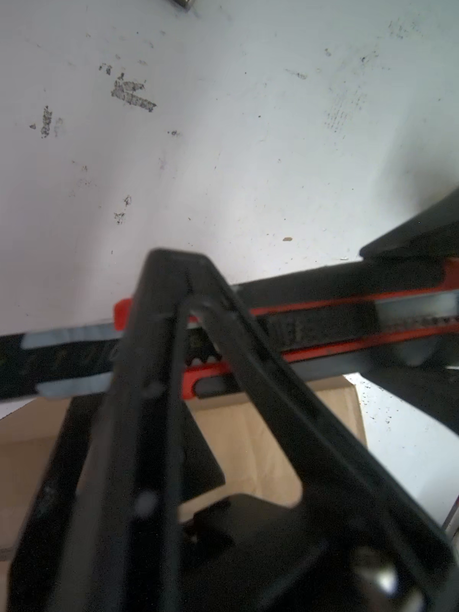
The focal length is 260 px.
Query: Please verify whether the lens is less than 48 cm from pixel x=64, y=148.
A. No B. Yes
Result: B
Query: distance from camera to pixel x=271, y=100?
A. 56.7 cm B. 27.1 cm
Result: B
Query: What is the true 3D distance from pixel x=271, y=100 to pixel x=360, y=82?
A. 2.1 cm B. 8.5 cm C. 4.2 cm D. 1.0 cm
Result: B
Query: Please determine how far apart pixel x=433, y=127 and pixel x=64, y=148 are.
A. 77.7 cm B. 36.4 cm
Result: B
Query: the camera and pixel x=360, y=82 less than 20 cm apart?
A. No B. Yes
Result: A
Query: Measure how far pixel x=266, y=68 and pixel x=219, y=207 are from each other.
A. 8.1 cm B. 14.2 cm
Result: B
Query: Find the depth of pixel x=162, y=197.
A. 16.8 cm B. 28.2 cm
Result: B
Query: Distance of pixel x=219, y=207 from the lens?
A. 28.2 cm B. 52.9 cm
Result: A
